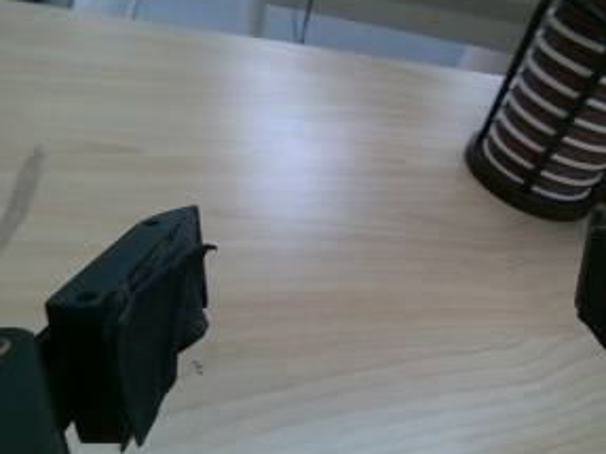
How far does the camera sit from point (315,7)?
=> approximately 1.506m
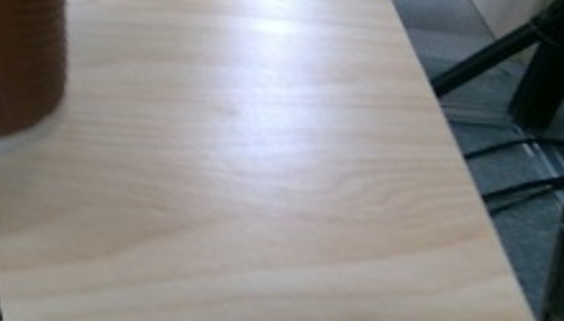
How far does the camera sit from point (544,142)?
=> approximately 1.402m
